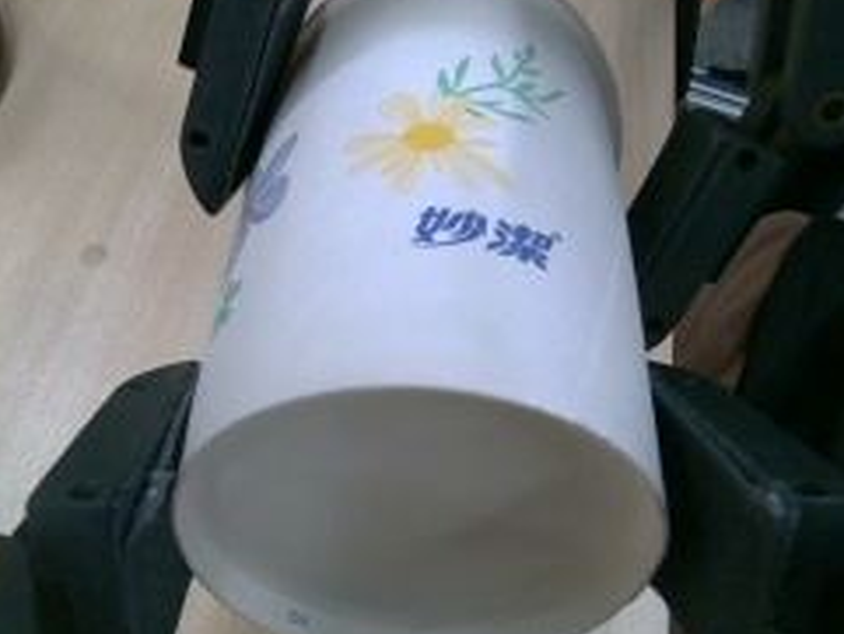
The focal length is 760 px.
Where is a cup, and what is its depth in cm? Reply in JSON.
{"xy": [418, 492], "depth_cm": 6.8}
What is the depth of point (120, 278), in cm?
18.1
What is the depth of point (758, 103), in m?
0.100
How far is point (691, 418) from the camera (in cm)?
7.4
